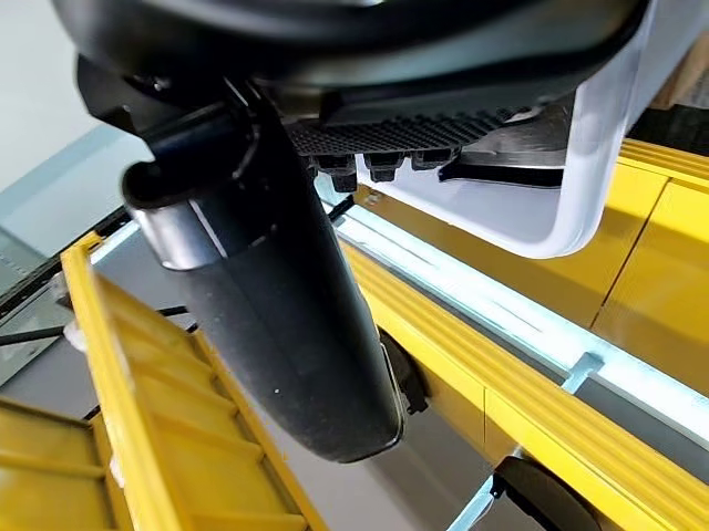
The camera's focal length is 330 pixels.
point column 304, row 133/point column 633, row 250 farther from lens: Point column 633, row 250
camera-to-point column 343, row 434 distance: 8.2 cm
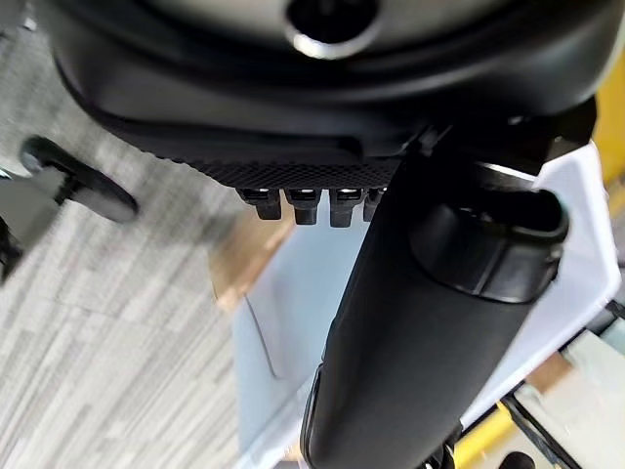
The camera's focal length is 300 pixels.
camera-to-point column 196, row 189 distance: 59.8 cm
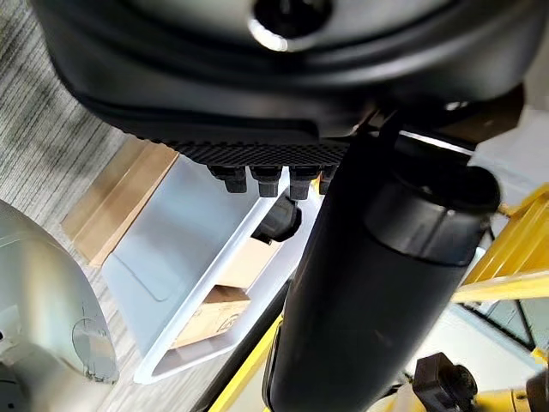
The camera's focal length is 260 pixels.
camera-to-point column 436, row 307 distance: 6.7 cm
